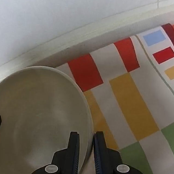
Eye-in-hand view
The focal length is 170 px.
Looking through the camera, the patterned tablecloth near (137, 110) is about 21.8 centimeters away.
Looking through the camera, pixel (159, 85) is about 23.2 centimeters away.
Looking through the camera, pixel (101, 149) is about 9.2 centimeters away.
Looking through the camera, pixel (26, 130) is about 16.3 centimeters away.
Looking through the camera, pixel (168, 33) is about 26.1 centimeters away.
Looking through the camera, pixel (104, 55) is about 26.5 centimeters away.
